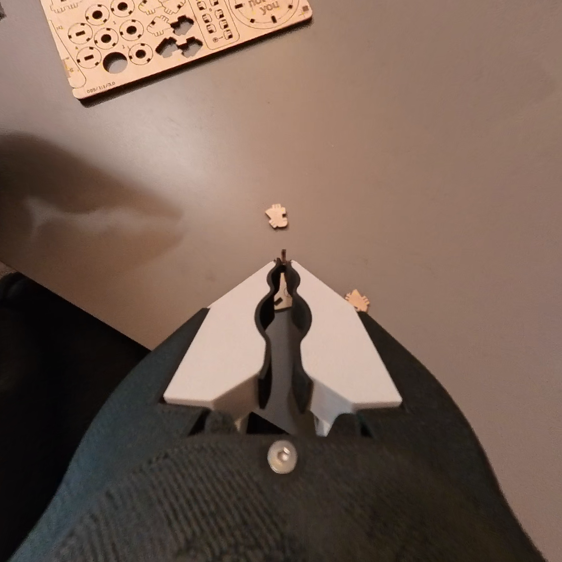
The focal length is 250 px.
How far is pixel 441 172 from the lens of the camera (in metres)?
0.180

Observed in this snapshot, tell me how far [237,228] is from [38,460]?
16.5cm

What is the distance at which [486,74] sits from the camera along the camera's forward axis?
0.186 m

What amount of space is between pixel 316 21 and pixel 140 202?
0.190 meters

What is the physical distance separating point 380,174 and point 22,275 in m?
0.265

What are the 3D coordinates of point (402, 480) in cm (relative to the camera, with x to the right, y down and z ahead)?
(2.3, 3.7, 4.6)

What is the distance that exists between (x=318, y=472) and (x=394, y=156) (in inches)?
7.85

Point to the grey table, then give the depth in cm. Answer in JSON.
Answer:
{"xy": [405, 179], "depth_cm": 18.0}

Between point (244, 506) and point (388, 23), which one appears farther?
point (388, 23)

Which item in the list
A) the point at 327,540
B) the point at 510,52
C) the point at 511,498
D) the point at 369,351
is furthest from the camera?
the point at 510,52

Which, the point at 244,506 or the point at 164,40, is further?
the point at 164,40

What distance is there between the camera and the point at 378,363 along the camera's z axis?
0.073m

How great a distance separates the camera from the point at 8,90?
190 mm

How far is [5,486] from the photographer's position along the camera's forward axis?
4.51 inches

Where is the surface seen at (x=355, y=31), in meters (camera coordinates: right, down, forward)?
(0.057, -0.189, 0.191)

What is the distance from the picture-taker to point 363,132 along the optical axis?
0.184 m

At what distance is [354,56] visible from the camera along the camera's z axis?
0.621ft

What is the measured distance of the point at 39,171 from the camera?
0.603ft
